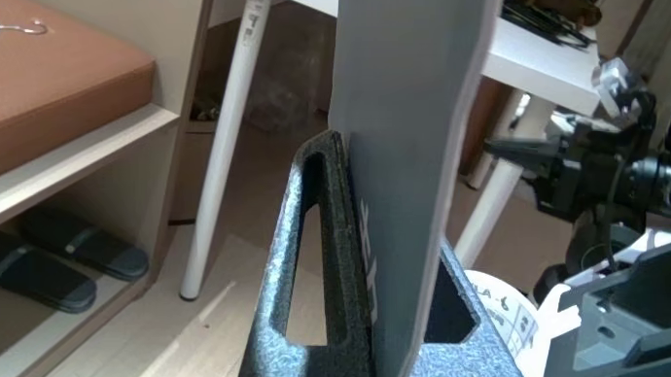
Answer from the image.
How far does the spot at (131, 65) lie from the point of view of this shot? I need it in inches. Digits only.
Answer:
39.1
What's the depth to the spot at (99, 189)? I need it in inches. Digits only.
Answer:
47.9
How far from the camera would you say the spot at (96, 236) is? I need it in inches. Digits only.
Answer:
48.2
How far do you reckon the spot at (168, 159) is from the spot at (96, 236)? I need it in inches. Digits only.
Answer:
9.5
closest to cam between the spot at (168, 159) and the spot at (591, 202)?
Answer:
spot at (591, 202)
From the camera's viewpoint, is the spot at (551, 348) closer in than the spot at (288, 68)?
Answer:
Yes.
